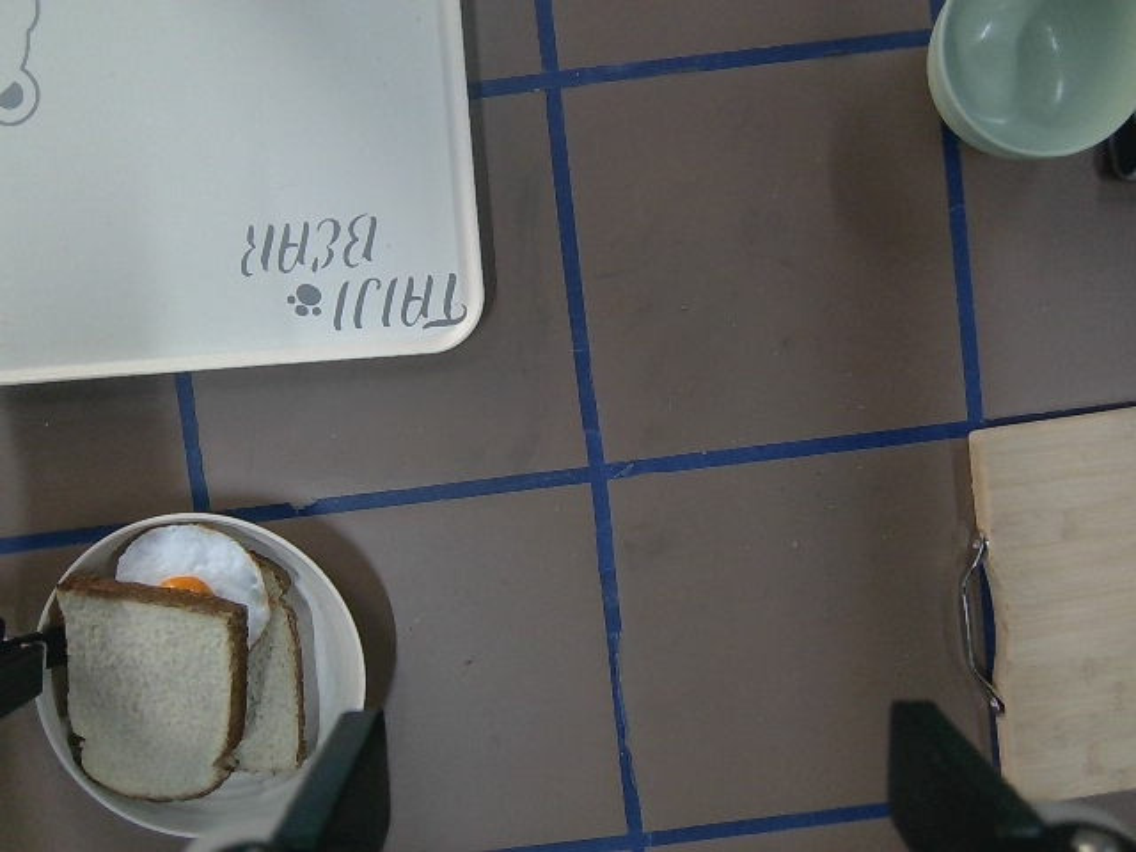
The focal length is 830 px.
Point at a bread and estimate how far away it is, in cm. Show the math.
Position in the image: (155, 655)
Edges: (68, 686), (245, 686)
Apparent size = 245 - 68 = 177 px
Real size ≈ 10.9 cm
Depth = focal length * real size / apparent size = 830 * 10.9 / 177 = 51.1 cm
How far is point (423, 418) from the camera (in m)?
0.512
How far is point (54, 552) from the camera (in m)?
0.516
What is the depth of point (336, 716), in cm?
51.4
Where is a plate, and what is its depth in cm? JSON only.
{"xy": [258, 797], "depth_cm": 52.0}
